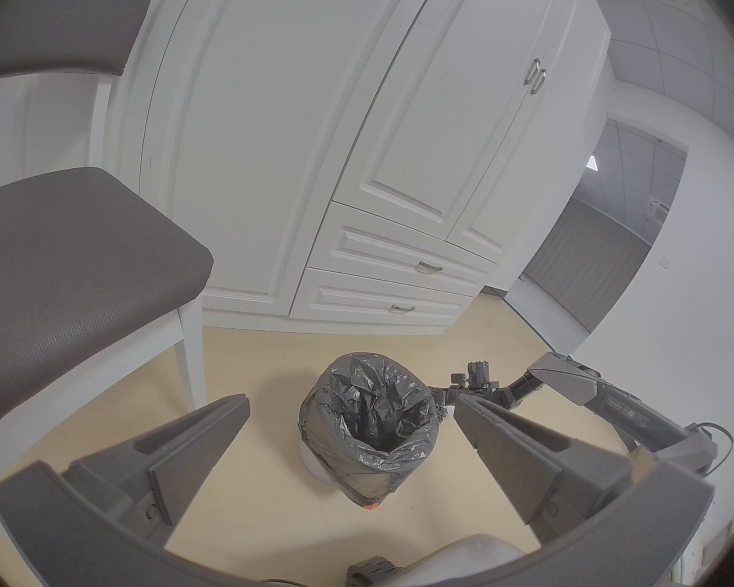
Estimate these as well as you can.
If I'm looking through this camera, how far away is point (286,436)?
(a) 74.4 centimeters
(b) 45.6 centimeters
(b) 45.6 centimeters

What's the depth to point (333,405)?
(a) 52.2 centimeters
(b) 129.7 centimeters
(c) 33.1 centimeters
(d) 82.3 centimeters
(c) 33.1 centimeters

What's the depth to point (517,338)?
(a) 165.2 centimeters
(b) 104.9 centimeters
(a) 165.2 centimeters

Find the distance between point (493,167) and the camera.
(a) 90.9 centimeters
(b) 142.3 centimeters
(c) 58.0 centimeters
(d) 37.0 centimeters
(c) 58.0 centimeters

Point (475,164) and point (333,405): distance?
(a) 123.3 centimeters
(b) 68.1 centimeters
(b) 68.1 centimeters

Please tell me the depth of point (159,374) as seen from the camera.
(a) 22.7 centimeters
(b) 39.9 centimeters
(b) 39.9 centimeters

